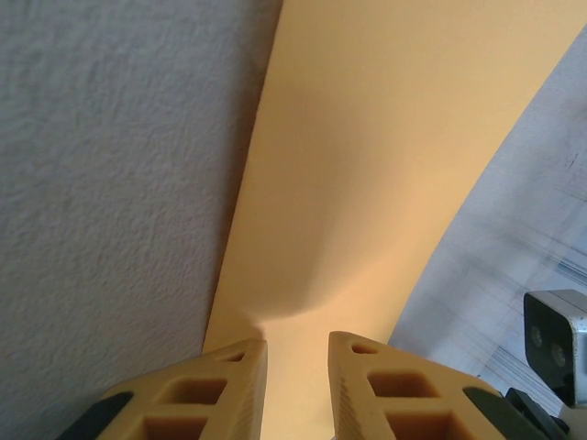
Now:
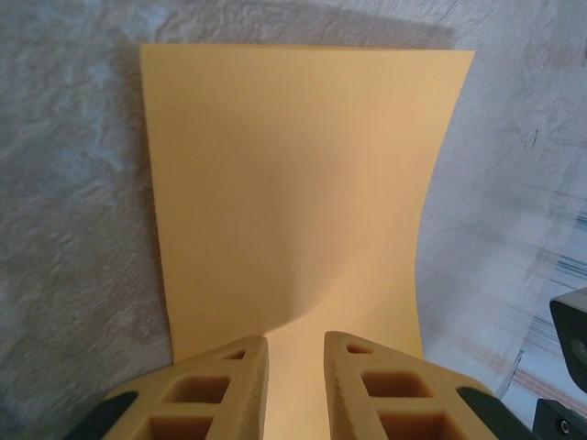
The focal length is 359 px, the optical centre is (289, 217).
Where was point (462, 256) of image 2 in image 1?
[493, 247]
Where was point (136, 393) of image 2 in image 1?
on the gripper
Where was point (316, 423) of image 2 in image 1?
hidden
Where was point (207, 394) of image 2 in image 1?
on the gripper
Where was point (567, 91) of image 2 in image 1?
out of view
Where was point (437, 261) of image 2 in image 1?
[481, 241]
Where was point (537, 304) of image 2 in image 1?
[506, 333]
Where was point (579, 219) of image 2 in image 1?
[561, 263]
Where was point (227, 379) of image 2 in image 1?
on the gripper
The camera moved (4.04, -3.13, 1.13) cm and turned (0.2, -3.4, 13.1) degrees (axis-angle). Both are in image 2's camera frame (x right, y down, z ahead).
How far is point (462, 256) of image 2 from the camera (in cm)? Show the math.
Same point in image 1: (493, 247)
Lens distortion: small
Without the rotation = (493, 247) rotated by (-0.2, 3.4, -13.1) degrees = (524, 198)
Shift in x = 524 - 462 = 62 px
Pixels from centre = 524 - 289 = 235 px
Depth = (focal length * move right - pixels from centre * move ahead) / shift = (359 * 4.04 - 235 * 1.13) / 62 = (1450.36 - 265.55) / 62 = 1184.81 / 62 = 19.1 cm
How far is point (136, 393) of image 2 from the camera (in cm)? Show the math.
Same point in image 1: it moves with the camera, so can't triangulate
Estimated depth ≈ 6.4 cm
